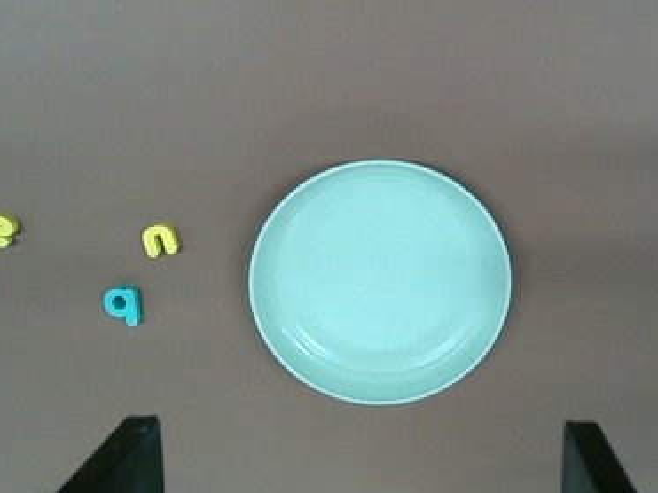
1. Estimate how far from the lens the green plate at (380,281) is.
547 millimeters.
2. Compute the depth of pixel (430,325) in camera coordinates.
554 millimeters.
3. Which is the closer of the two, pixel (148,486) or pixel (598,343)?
Pixel (148,486).
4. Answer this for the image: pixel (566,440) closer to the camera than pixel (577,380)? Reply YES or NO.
YES.
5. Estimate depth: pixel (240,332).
574 millimeters.
